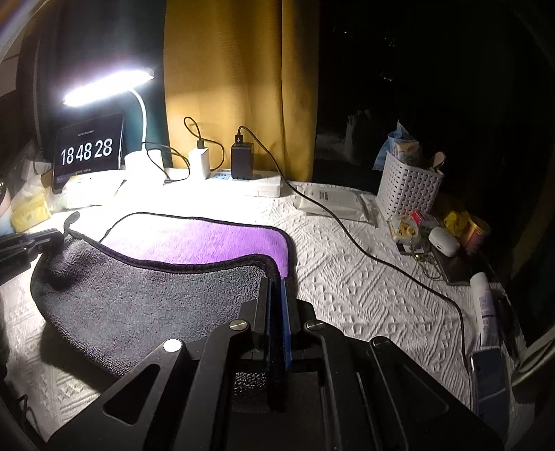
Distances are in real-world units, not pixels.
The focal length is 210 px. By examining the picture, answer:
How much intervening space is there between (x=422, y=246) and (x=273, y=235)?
245 mm

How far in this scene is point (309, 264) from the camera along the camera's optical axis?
0.27m

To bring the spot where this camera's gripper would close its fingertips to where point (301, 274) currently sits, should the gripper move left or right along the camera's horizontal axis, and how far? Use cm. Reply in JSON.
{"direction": "right", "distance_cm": 3.1}

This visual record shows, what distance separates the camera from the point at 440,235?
0.917 ft

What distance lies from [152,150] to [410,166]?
50.8cm

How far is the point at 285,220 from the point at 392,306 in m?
0.21

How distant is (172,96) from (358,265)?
0.48 metres

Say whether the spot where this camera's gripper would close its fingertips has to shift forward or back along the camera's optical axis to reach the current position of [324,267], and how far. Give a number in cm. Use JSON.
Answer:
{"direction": "forward", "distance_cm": 13.6}

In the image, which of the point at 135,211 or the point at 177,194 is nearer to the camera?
the point at 135,211

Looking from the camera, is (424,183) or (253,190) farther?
(253,190)

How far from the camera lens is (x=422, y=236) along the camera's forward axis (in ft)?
0.98

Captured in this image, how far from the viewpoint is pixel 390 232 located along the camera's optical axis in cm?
32.0

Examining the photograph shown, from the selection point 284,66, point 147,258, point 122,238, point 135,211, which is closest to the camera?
point 147,258

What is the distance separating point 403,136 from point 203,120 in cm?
40.3

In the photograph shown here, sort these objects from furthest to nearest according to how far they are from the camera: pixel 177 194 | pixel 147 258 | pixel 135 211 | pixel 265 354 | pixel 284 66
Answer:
pixel 177 194 → pixel 135 211 → pixel 284 66 → pixel 147 258 → pixel 265 354

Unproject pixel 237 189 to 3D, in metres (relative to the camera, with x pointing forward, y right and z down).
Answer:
(0.399, -0.070, -0.071)

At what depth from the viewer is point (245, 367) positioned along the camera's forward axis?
0.205 feet

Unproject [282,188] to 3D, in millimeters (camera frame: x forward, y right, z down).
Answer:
(435, 17, -79)

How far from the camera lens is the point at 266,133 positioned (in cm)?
39.7

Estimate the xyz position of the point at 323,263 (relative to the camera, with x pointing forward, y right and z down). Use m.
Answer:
(0.270, 0.063, 0.046)

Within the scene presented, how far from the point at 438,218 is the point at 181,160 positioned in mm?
592

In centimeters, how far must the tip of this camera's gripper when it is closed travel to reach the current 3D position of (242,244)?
16.3

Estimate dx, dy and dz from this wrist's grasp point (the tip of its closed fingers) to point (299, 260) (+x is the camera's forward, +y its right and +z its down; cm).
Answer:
(14.5, 3.2, 0.6)

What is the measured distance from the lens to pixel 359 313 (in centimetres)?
20.9

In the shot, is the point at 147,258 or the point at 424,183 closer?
the point at 147,258

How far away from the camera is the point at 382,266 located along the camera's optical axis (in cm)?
26.8

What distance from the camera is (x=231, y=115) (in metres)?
0.38
